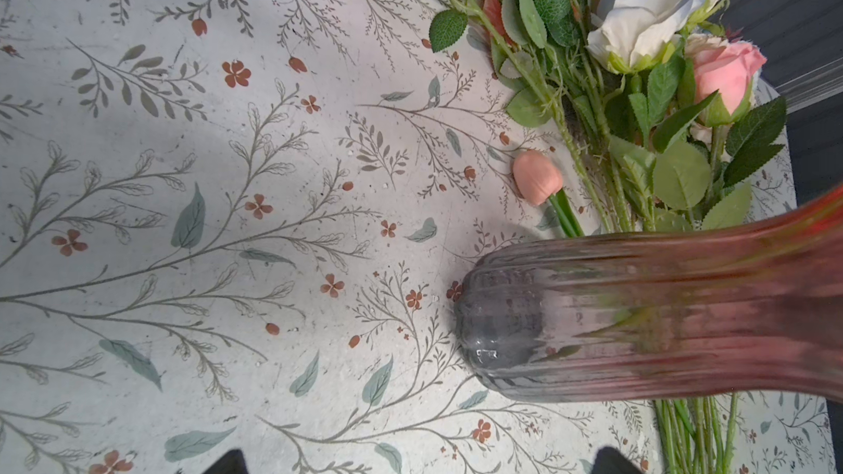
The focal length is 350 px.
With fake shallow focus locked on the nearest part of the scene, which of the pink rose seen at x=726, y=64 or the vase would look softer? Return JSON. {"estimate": "the pink rose"}
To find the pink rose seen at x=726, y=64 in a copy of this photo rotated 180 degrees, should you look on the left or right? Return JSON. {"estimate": "left"}
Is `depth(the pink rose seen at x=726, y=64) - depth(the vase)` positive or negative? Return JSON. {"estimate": "positive"}
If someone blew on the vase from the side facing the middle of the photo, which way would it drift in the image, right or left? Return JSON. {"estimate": "right"}
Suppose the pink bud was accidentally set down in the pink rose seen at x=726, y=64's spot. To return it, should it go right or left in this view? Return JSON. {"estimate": "left"}
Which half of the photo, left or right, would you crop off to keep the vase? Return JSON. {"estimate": "left"}
